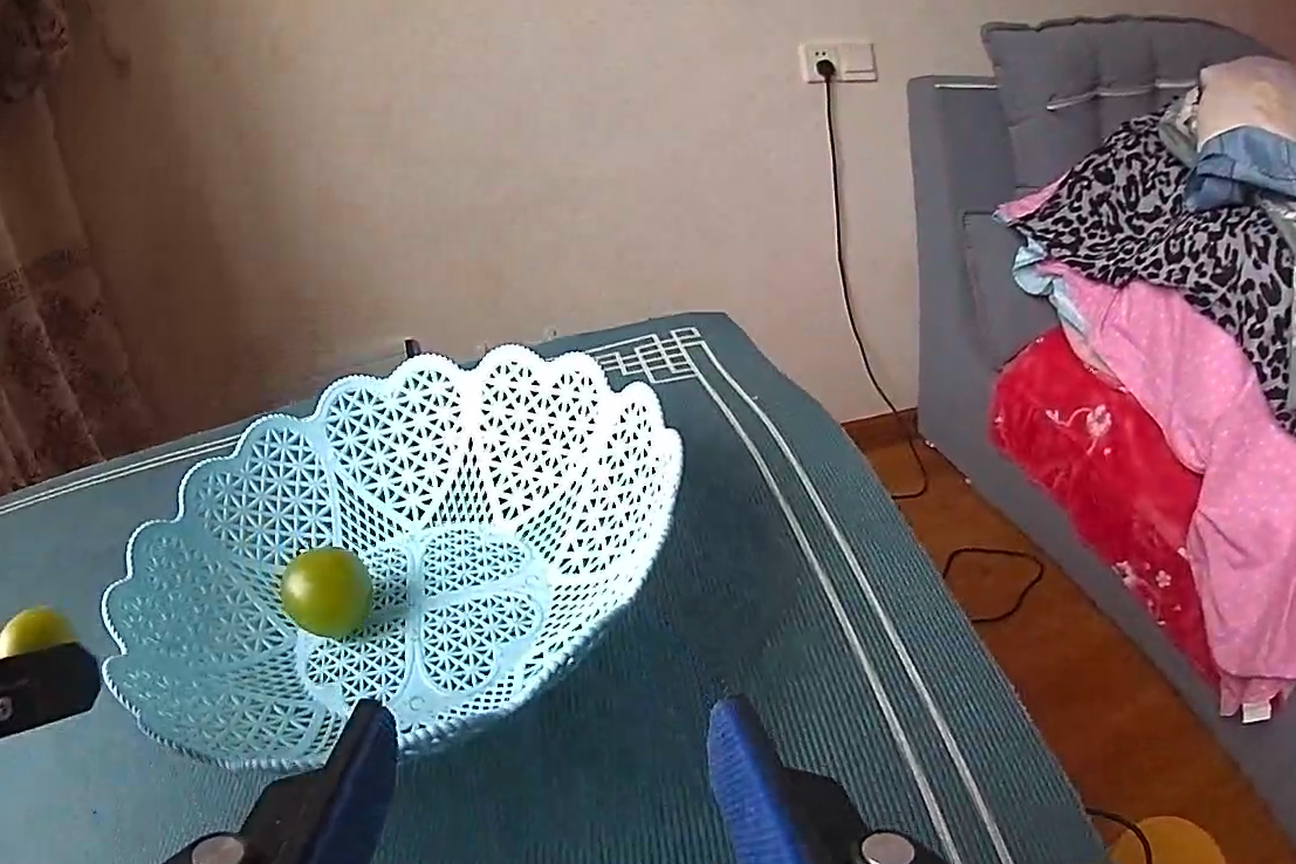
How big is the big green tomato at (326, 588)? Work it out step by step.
Real size: about 3.4 cm
Opposite edges: (326, 547), (326, 636)
Apparent size = 636 - 547 = 89 px
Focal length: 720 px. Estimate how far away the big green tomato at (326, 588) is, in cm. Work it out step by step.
Distance = focal length * real size / apparent size = 720 * 3.4 / 89 = 27.5 cm
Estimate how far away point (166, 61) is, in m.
1.018
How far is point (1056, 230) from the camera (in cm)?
103.0
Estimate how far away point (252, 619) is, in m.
0.276
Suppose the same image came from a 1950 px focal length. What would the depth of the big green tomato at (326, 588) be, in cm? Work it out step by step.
Distance = focal length * real size / apparent size = 1950 * 3.4 / 89 = 74.5 cm
